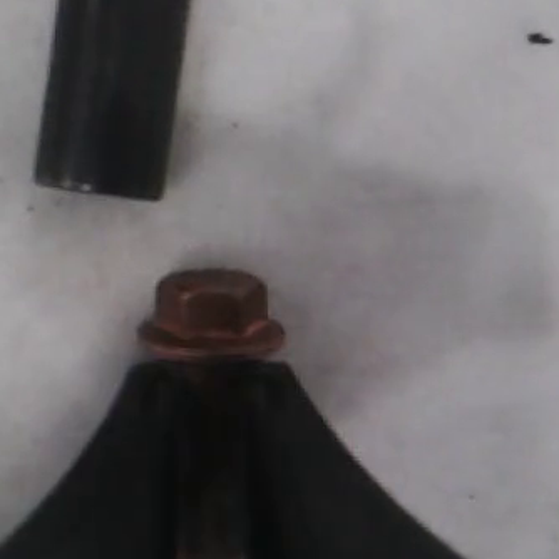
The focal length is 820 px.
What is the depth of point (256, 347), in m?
0.11
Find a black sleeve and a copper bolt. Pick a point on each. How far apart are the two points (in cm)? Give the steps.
Black sleeve: at (112, 59), depth ≈ 10.5 cm
Copper bolt: at (213, 313), depth ≈ 11.1 cm
Offset in the image plane ≈ 3.6 cm
Depth offset = 11.1 - 10.5 = 0.6 cm
Distance = √(offset in the image plane² + depth offset²) = √(3.6² + 0.6²) = 3.6 cm
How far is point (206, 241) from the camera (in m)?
0.13
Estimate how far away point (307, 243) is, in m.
0.13
